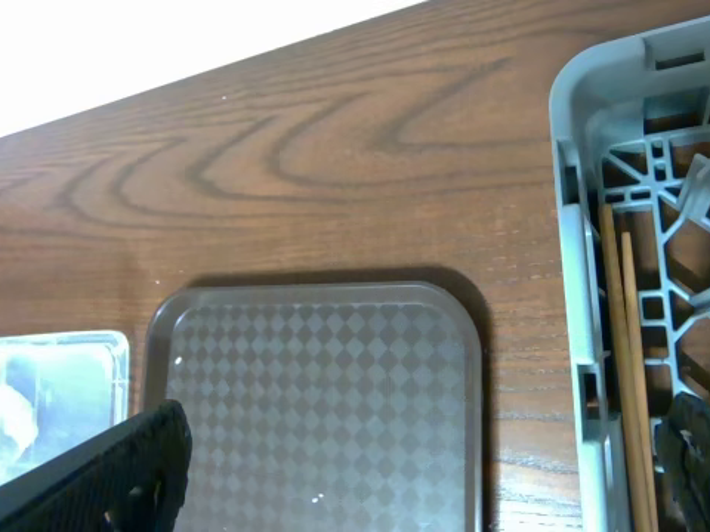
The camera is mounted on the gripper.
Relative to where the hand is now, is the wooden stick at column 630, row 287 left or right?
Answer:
right
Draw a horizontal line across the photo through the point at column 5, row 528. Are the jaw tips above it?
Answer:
yes
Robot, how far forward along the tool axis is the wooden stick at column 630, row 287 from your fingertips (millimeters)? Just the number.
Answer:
161
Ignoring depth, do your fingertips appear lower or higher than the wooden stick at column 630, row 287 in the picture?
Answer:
lower
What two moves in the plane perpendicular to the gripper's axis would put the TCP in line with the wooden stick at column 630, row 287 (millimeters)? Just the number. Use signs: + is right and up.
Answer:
(115, -49)
